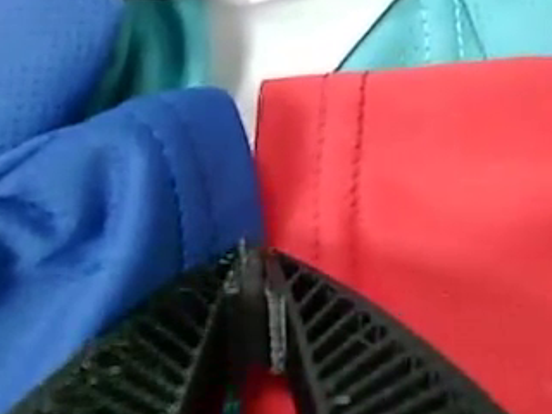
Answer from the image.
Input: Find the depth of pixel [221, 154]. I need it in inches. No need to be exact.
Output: Approximately 5 inches
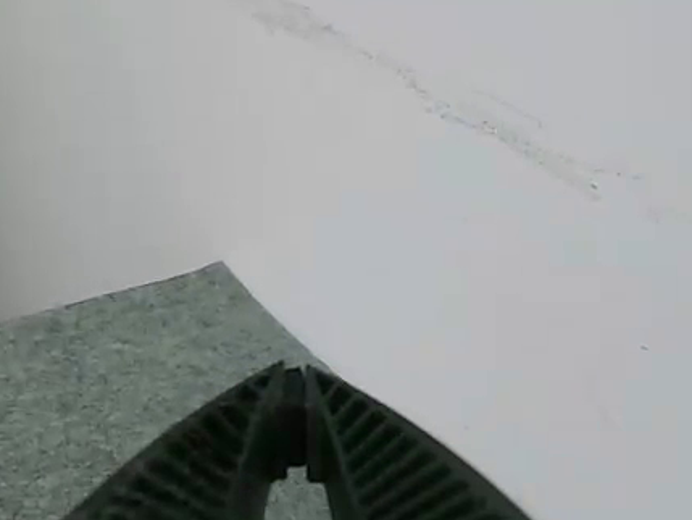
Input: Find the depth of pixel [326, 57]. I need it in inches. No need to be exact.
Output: Approximately 15 inches
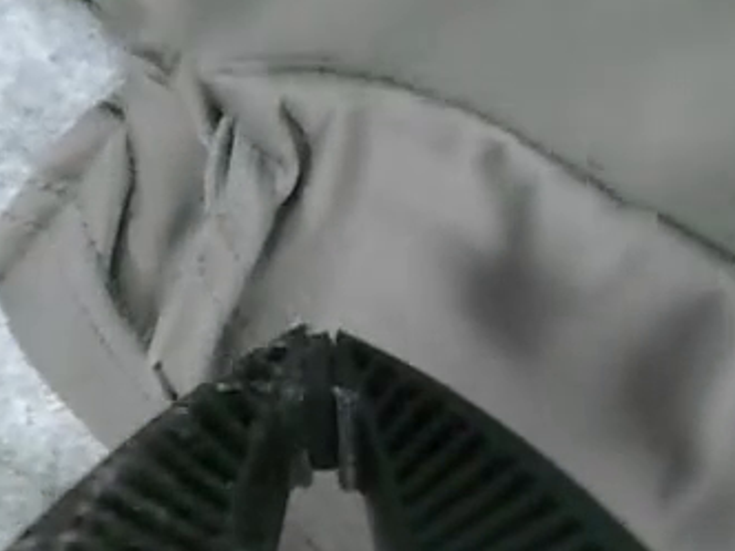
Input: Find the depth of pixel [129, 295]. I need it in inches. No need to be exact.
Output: Approximately 6 inches
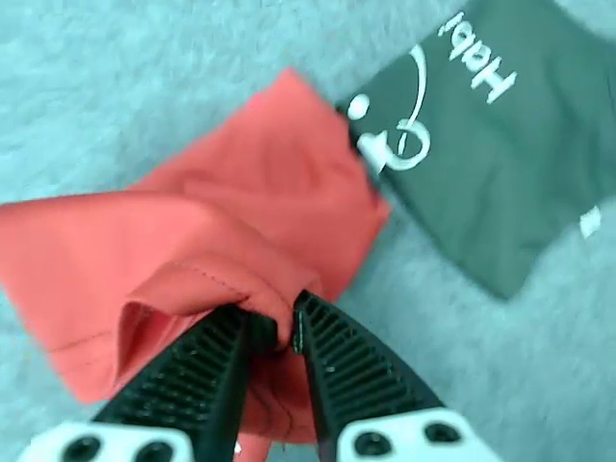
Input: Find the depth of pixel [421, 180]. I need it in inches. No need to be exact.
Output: Approximately 10 inches
